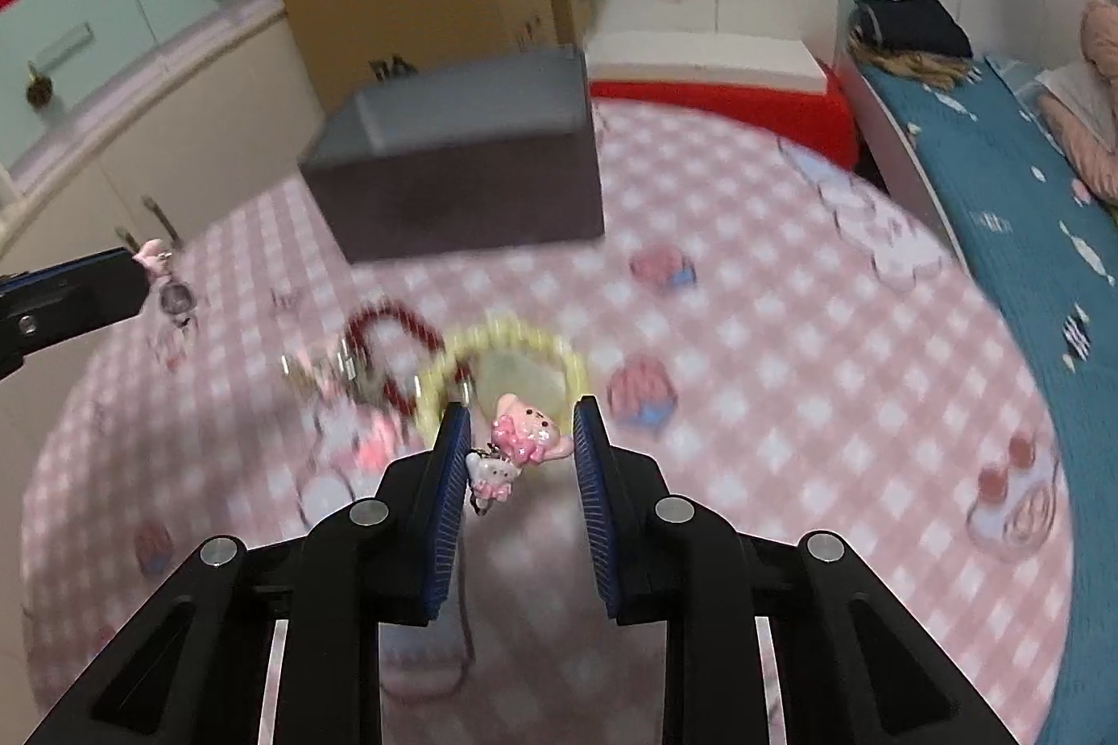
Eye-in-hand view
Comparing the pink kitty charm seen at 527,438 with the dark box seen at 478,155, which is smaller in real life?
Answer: the pink kitty charm
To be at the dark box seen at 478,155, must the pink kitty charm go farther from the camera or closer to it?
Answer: farther
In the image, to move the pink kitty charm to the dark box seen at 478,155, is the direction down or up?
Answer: up
